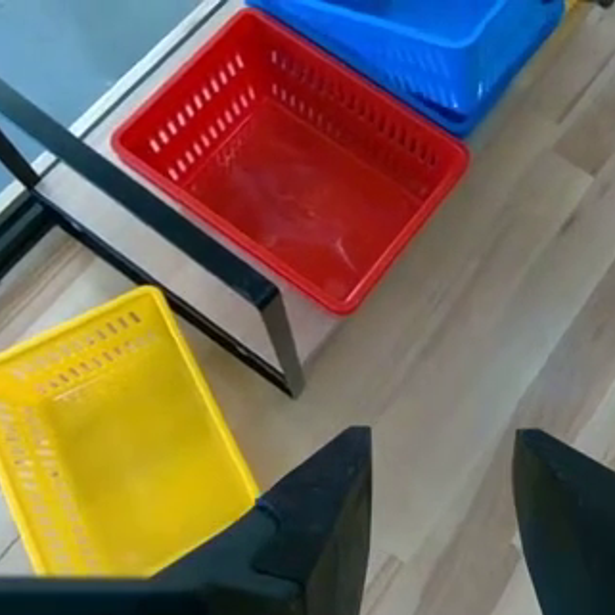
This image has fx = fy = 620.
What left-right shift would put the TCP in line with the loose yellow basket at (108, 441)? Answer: 19.0 cm left
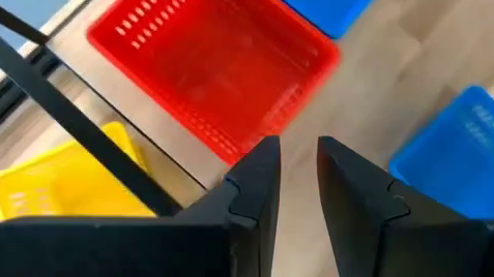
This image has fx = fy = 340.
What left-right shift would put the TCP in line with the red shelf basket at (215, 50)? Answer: 6.5 cm left
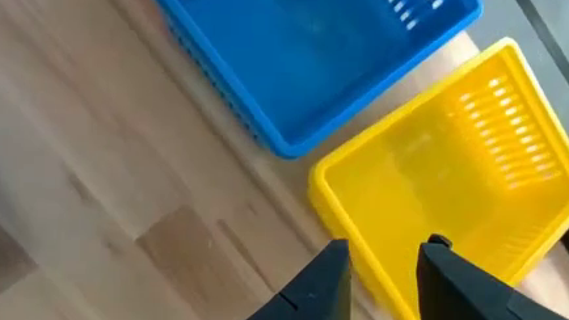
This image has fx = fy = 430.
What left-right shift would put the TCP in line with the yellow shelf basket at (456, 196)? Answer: 6.9 cm right
